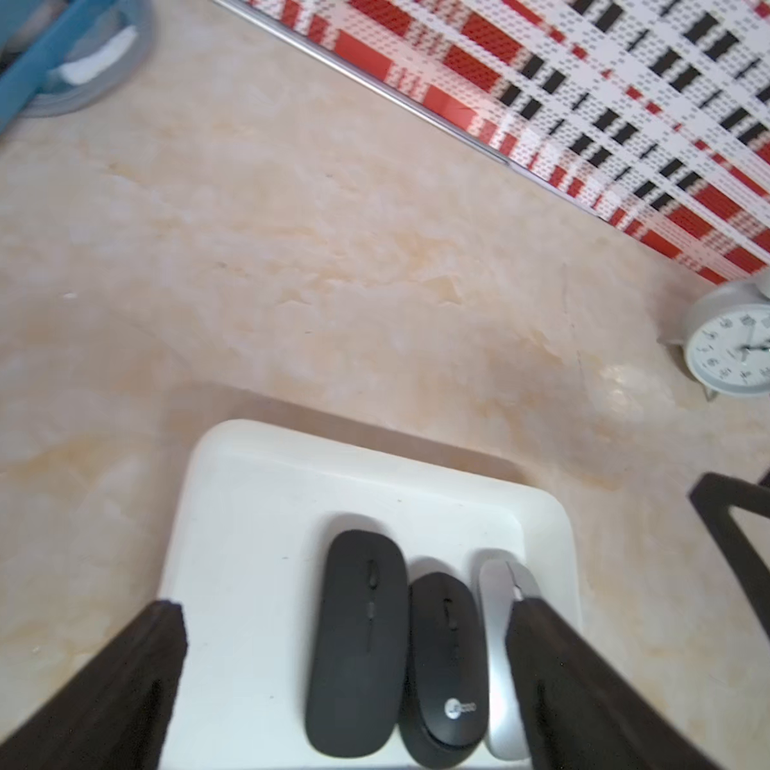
Would 'it's to the right of the black mouse @ (363, 611)' be a correct hint for locating the light grey mouse @ (504, 581) in this photo? Format: JSON
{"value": "yes"}
To slide the black mouse @ (363, 611) away from the light grey mouse @ (504, 581), which way do I push it, left or right, from the camera's view? Format: JSON
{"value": "left"}
